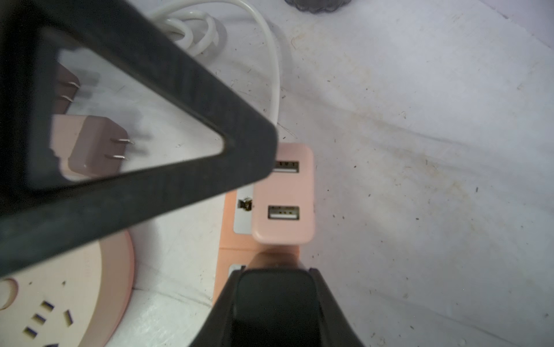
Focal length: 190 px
Operator: Need to know the nearer one: the spot at pixel (466, 182) or the spot at pixel (421, 70).
1. the spot at pixel (421, 70)
2. the spot at pixel (466, 182)
Robot: 2. the spot at pixel (466, 182)
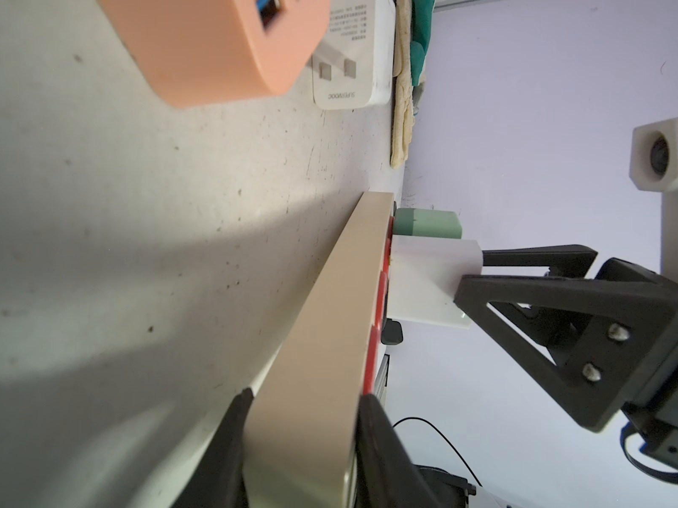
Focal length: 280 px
Operator: Need to know the nearer one: the spot at pixel (345, 487) or the spot at pixel (579, 484).
1. the spot at pixel (345, 487)
2. the spot at pixel (579, 484)
Robot: 1. the spot at pixel (345, 487)
